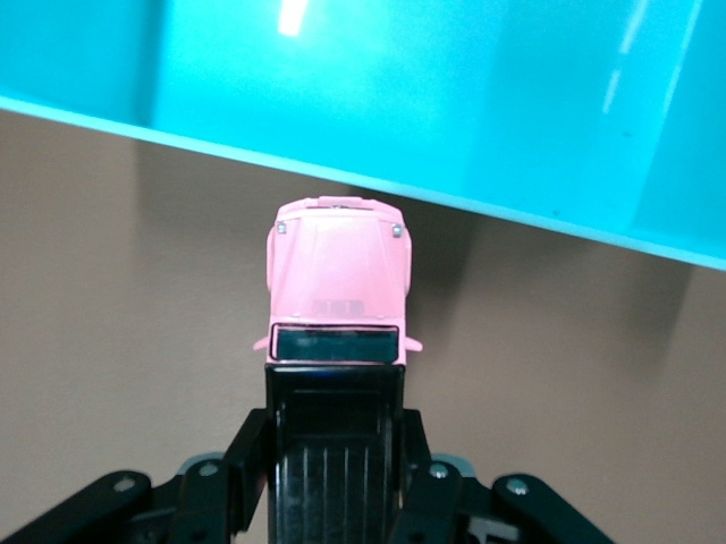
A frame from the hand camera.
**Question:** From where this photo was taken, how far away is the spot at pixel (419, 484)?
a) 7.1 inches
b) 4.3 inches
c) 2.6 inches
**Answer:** b) 4.3 inches

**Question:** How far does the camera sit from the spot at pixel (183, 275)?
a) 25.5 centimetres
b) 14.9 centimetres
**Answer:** a) 25.5 centimetres

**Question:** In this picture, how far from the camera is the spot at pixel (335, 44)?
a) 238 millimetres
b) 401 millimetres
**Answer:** a) 238 millimetres

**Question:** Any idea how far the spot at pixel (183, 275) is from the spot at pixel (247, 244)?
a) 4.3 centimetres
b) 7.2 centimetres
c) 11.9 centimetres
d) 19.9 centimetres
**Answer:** a) 4.3 centimetres

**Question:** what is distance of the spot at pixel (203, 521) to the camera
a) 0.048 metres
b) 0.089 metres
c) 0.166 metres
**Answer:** b) 0.089 metres

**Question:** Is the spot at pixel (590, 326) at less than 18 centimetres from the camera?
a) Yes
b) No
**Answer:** b) No

